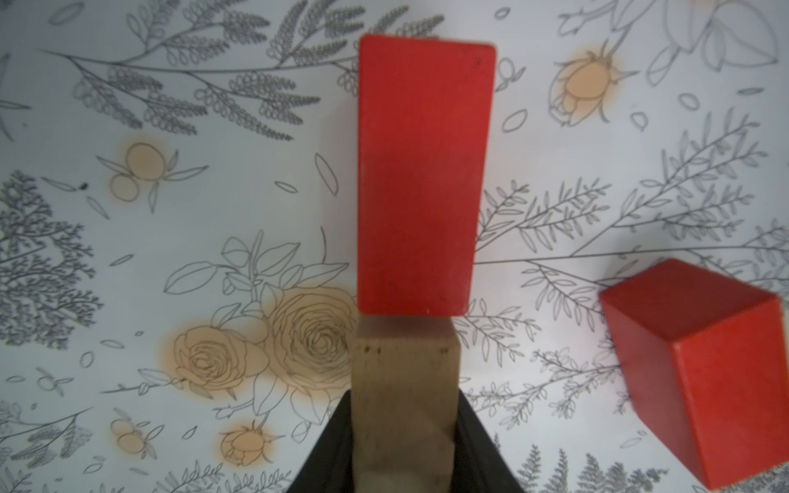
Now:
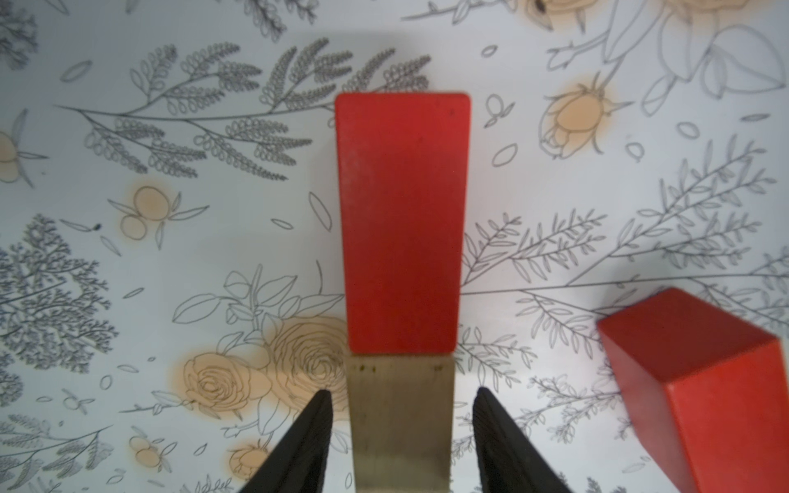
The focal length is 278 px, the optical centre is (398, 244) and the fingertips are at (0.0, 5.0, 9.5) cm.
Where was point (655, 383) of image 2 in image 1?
[660, 345]
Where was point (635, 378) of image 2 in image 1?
[637, 347]
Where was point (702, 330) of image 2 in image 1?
[704, 293]
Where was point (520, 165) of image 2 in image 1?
[529, 131]
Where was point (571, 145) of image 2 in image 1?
[579, 113]
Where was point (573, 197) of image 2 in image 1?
[579, 165]
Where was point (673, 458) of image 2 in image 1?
[675, 423]
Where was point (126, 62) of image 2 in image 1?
[123, 6]
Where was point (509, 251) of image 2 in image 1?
[516, 220]
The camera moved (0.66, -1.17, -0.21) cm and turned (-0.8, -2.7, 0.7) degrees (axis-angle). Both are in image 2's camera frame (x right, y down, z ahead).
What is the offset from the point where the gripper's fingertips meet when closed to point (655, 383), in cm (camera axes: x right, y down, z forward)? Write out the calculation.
In image 1: (660, 345)
Lens distortion: small
Corrected for the turn = (660, 345) rotated by (0.8, 2.7, -0.7) degrees = (686, 342)
Shift in y = 342 - 383 = -41 px
Pixels from centre = 342 - 244 = 98 px
Depth = (focal length * move down - pixels from centre * move ahead) / shift = (278 * (-1.17) - 98 * (-0.21)) / (-41) = (-325.26 - (-20.58)) / (-41) = -304.68 / (-41) = 7.4 cm
Right of the camera ≈ 6.9 cm
Down from the camera ≈ 3.5 cm
From the fingertips = (right, down, depth) - fingertips = (6.9, 3.5, 7.4) - (0.0, 5.0, 9.5) = (6.9, -1.5, -2.1) cm
Between the fingers? no
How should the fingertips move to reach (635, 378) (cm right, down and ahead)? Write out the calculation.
In image 1: (637, 347)
Lens distortion: small
Corrected for the turn = (637, 347) rotated by (0.8, 2.7, -0.7) degrees = (661, 344)
Shift in y = 344 - 378 = -34 px
Pixels from centre = 344 - 244 = 100 px
Depth = (focal length * move down - pixels from centre * move ahead) / shift = (278 * (-1.17) - 100 * (-0.21)) / (-34) = (-325.26 - (-21)) / (-34) = -304.26 / (-34) = 8.9 cm
Right of the camera ≈ 7.7 cm
Down from the camera ≈ 4.0 cm
From the fingertips = (right, down, depth) - fingertips = (7.7, 4.0, 8.9) - (0.0, 5.0, 9.5) = (7.7, -1.0, -0.6) cm
Between the fingers? no
